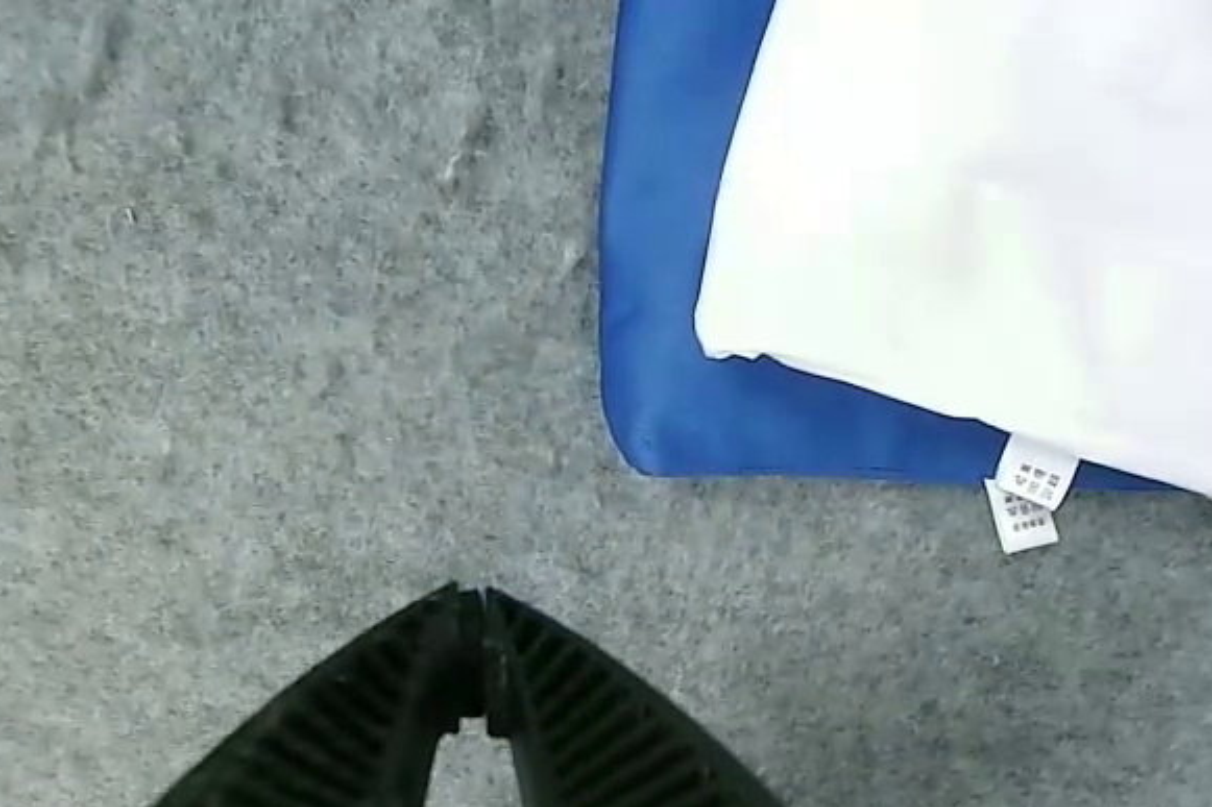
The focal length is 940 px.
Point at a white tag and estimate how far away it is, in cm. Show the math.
Pixel: (1037, 470)
Endpoints: (1000, 457), (1069, 486)
Size in pixels = √((1069 − 1000)² + (486 − 457)²) = 75 px
Real size ≈ 1.5 cm
Depth = focal length × real size ÷ size in pixels = 940 × 1.5 ÷ 75 = 18.8 cm
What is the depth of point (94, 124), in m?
0.218
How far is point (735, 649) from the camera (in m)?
0.261
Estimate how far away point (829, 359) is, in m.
0.185
